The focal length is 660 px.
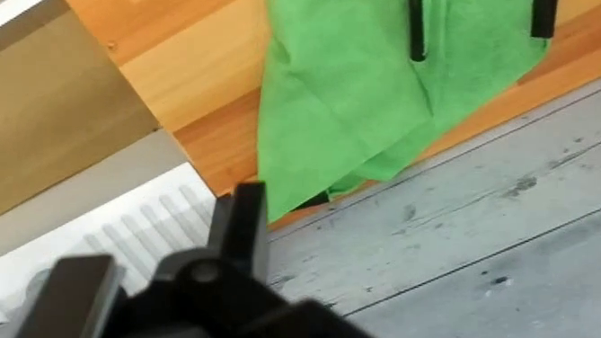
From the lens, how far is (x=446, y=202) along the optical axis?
440 mm

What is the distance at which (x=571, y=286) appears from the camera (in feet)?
1.108

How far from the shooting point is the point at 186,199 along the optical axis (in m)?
0.516

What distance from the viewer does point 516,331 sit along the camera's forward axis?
33.7 centimetres

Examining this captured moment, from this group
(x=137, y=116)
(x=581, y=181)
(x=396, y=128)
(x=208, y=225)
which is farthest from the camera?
(x=137, y=116)

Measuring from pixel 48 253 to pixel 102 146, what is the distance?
112 mm

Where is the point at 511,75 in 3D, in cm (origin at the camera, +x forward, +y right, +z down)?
(44.5, 14.6, -6.5)

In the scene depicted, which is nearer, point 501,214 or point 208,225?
point 501,214

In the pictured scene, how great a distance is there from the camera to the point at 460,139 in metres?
0.479

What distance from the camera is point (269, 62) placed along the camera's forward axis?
1.476ft

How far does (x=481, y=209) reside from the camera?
41.7 centimetres

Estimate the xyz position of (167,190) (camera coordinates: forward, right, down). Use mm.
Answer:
(514, -101, 16)

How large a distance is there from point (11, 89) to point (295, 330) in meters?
0.555

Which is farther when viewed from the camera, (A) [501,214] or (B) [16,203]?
(B) [16,203]

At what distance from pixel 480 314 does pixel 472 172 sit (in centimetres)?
12.2

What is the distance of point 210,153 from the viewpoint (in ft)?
1.619

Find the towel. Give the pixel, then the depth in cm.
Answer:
(339, 66), 44.8 cm

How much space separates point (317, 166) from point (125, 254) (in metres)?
0.181
